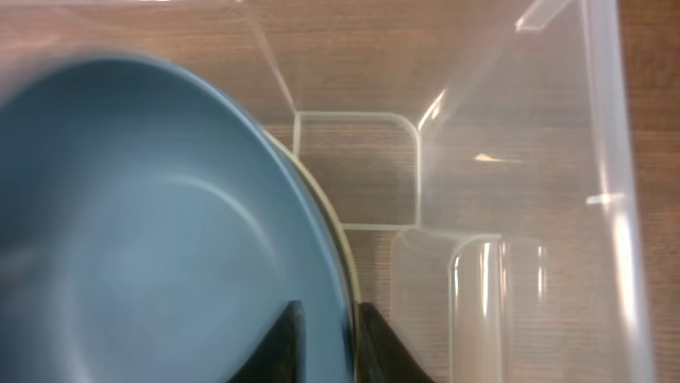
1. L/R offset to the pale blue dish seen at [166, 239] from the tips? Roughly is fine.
8 centimeters left
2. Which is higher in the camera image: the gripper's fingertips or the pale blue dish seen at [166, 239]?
the pale blue dish seen at [166, 239]
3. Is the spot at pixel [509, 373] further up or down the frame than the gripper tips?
down
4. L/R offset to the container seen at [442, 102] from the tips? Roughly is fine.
7 centimeters right
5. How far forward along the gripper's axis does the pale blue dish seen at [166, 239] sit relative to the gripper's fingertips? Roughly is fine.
6 centimeters
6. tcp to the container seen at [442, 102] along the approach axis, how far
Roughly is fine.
15 centimeters
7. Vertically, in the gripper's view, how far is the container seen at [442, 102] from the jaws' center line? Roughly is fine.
3 centimeters up
